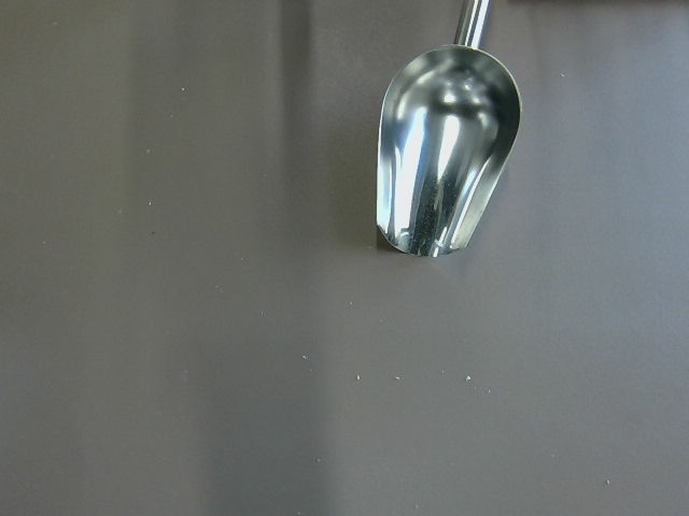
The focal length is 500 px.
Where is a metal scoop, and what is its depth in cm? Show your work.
Position in the image: (447, 192)
Opposite edges: (381, 119), (516, 136)
Size in pixels = √((516 - 381)² + (136 - 119)²) = 136 px
Physical size ≈ 9.7 cm
Depth = focal length × physical size / size in pixels = 500 × 9.7 / 136 = 35.7 cm
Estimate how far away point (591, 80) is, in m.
0.386
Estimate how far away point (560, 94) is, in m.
0.386
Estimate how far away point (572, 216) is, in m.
0.375
